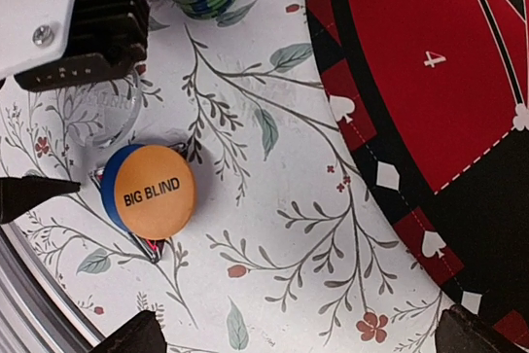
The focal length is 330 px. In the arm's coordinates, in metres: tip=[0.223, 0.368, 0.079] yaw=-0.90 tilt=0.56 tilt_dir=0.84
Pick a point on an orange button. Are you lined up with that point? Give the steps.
Orange button: at (155, 182)
Spot straight below the gripper: (315, 279)
Gap right in the image ≈ -0.078 m
Gap up in the image ≈ 0.050 m
Image right, in the arm's axes = (cos(yaw), sin(yaw)) = (cos(-0.90), sin(-0.90)) = (0.622, -0.783)
Image up, in the arm's axes = (-sin(yaw), cos(yaw)) = (0.783, 0.622)
Move = gap right × image right + gap up × image up = -0.078 × (0.622, -0.783) + 0.050 × (0.783, 0.622) = (-0.009, 0.092) m
Target = tip + move = (0.223, 0.368) + (-0.009, 0.092) = (0.214, 0.460) m
Distance to move = √((-0.009)² + 0.092²) = 0.092 m
Lined up (within 0.02 m)? 0.092 ≥ 0.02, so no
